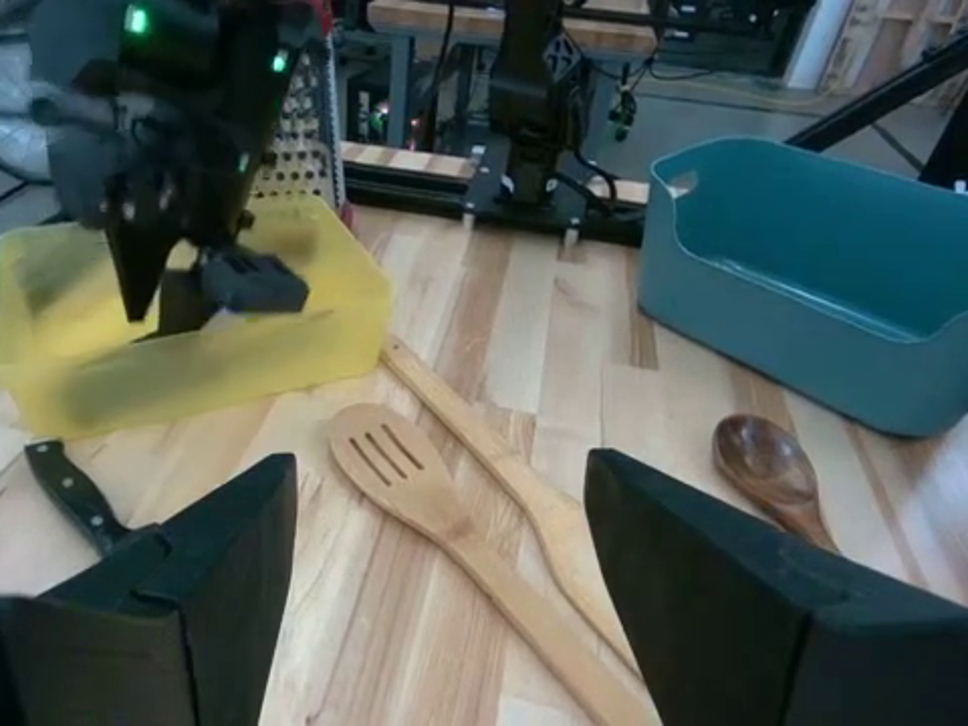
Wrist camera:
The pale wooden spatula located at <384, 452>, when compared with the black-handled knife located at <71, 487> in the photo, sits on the right.
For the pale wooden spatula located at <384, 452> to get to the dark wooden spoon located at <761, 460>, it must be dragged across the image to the right.
